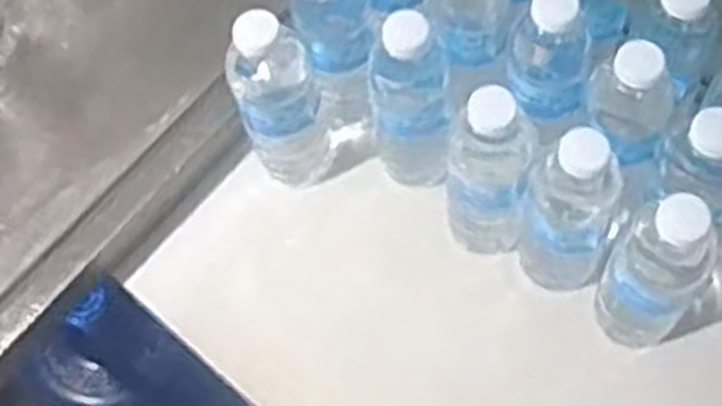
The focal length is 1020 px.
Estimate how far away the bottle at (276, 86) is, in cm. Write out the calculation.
Edges: (248, 9), (304, 184)
Real span ≈ 14.0 cm
Apparent span = √((304 - 248)² + (184 - 9)²) = 184 px
Depth = focal length × real span / apparent span = 1020 × 14.0 / 184 = 77.6 cm
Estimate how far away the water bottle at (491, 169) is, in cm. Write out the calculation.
Edges: (505, 88), (470, 250)
Real span ≈ 12.2 cm
Apparent span = √((505 - 470)² + (250 - 88)²) = 166 px
Depth = focal length × real span / apparent span = 1020 × 12.2 / 166 = 75.0 cm
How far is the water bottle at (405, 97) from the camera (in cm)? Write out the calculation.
Edges: (405, 9), (414, 185)
Real span ≈ 13.4 cm
Apparent span = √((414 - 405)² + (185 - 9)²) = 176 px
Depth = focal length × real span / apparent span = 1020 × 13.4 / 176 = 77.7 cm
